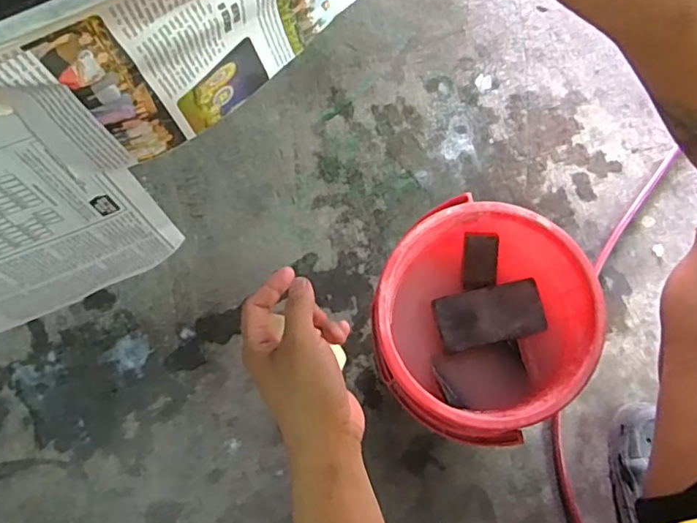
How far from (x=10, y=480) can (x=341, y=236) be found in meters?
0.566

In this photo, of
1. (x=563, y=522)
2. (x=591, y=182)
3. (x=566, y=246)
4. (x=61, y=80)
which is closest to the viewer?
(x=61, y=80)

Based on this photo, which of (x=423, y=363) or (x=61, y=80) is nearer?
(x=61, y=80)

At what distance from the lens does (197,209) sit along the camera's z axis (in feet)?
2.883

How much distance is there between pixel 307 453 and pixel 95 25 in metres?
0.286

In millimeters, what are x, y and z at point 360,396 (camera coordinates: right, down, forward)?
(18, 194, 791)

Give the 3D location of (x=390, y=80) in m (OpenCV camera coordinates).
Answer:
(0.071, -0.304, 0.927)

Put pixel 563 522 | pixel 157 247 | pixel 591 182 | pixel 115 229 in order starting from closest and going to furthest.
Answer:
pixel 115 229 → pixel 157 247 → pixel 563 522 → pixel 591 182

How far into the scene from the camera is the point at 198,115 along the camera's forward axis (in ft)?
1.229

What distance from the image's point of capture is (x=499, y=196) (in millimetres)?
873

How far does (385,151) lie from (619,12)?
0.691 m

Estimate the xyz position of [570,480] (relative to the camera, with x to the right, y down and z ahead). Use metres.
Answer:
(0.313, 0.309, 0.757)

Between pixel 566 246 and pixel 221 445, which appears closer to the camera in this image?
pixel 566 246

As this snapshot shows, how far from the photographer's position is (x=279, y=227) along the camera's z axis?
0.865 m

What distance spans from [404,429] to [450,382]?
16.8 cm

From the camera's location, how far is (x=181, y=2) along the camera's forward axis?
30.2 centimetres

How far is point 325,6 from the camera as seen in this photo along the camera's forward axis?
0.402m

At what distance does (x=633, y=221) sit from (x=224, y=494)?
0.730m

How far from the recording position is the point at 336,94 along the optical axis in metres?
0.928

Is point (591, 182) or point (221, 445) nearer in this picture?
point (221, 445)

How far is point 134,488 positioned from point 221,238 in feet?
1.208

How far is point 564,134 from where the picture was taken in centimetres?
89.4

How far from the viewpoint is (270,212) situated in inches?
34.31
